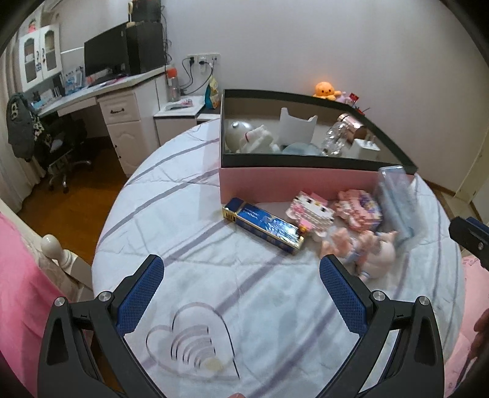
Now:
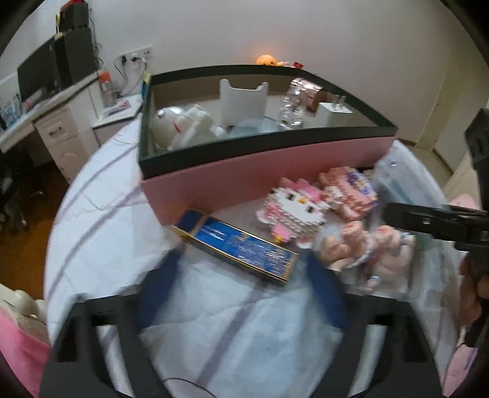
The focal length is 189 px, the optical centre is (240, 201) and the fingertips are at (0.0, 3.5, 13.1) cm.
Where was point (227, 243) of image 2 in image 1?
[260, 221]
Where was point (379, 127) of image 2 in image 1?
[402, 165]
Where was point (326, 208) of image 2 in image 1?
[336, 215]
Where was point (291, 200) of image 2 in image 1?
[310, 203]
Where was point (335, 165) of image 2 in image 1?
[354, 188]
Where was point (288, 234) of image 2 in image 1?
[310, 225]
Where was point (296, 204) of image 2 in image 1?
[314, 205]
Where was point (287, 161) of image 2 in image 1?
[318, 178]
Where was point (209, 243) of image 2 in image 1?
[247, 219]
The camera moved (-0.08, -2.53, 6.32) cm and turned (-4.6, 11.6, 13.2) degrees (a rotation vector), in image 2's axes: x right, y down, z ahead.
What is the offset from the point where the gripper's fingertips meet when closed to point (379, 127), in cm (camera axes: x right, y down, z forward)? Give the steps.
Same point in image 1: (402, 165)
Lens distortion: too large to triangulate
Depth ≈ 13.9 cm
Right of the camera ≈ 13.9 cm
Down from the camera ≈ -7.4 cm
From the fingertips = (right, down, depth) − fingertips = (13.9, -7.4, 13.9) − (0.0, 3.5, 13.1) = (13.9, -10.9, 0.8) cm
If I closed now, would that point be between the fingertips? no
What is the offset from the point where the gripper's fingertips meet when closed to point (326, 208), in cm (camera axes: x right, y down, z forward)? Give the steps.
Same point in image 1: (336, 215)
Lens distortion: too large to triangulate
Depth ≈ 13.0 cm
Right of the camera ≈ 6.5 cm
Down from the camera ≈ 0.5 cm
From the fingertips = (right, down, depth) − fingertips = (6.5, 0.5, 13.0) − (0.0, 3.5, 13.1) = (6.5, -3.0, -0.1) cm
If I closed now, would that point be between the fingertips? no
